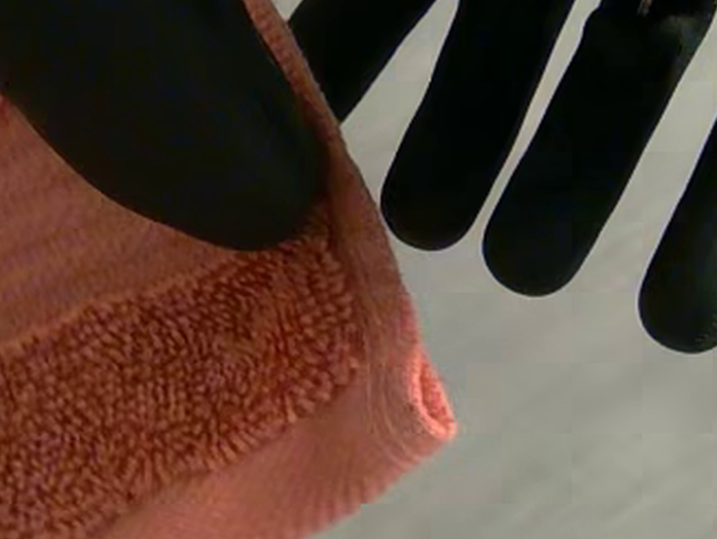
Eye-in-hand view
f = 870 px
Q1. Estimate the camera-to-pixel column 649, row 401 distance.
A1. Pixel column 649, row 401 sits about 20.4 inches away.

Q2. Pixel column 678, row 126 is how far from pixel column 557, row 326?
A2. Straight line: 5.8 inches.

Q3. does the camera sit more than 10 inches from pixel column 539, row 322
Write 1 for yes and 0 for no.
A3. 1

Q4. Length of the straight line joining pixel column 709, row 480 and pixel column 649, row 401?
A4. ~2.6 inches

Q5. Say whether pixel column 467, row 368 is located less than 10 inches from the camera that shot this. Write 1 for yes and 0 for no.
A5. 0

